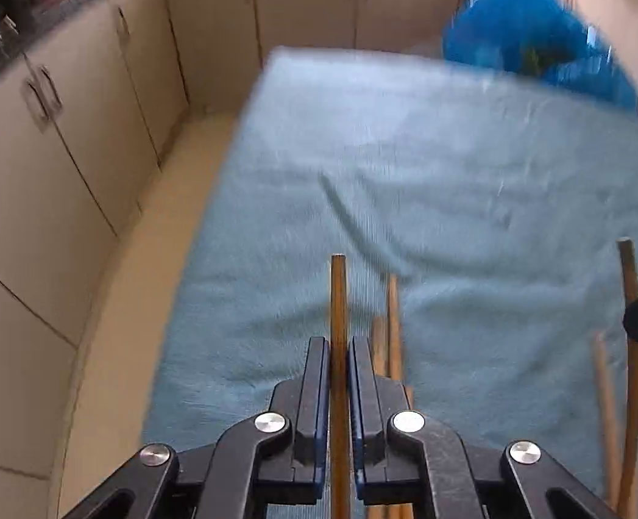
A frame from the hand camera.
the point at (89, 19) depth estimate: 72.6 centimeters
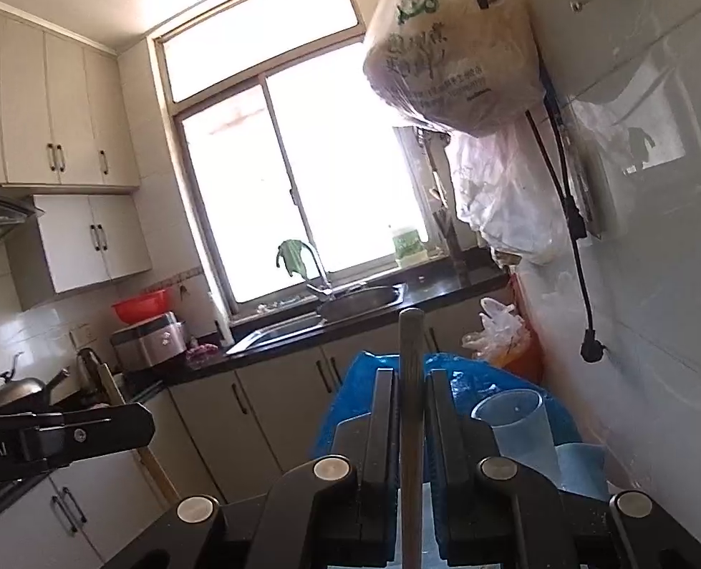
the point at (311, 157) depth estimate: 212.2 centimeters
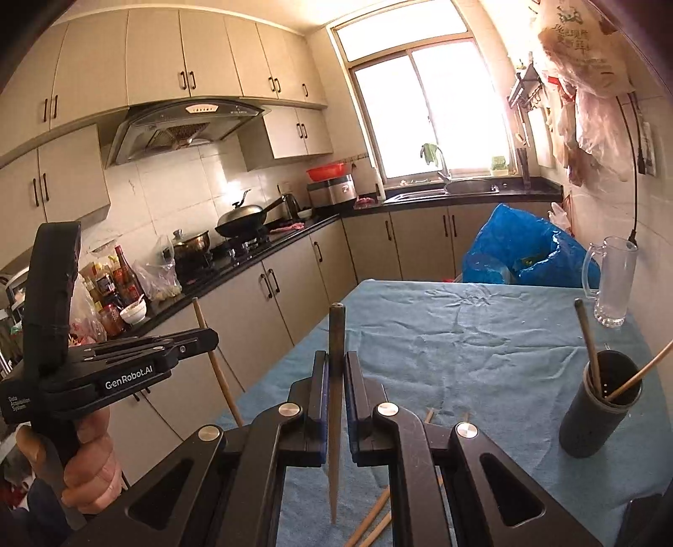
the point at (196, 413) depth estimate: 90.2 centimeters
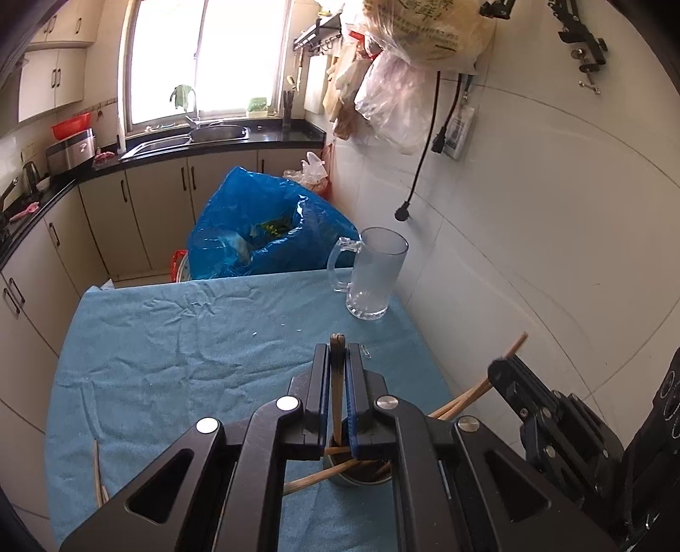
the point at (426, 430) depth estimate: 6.6 centimeters
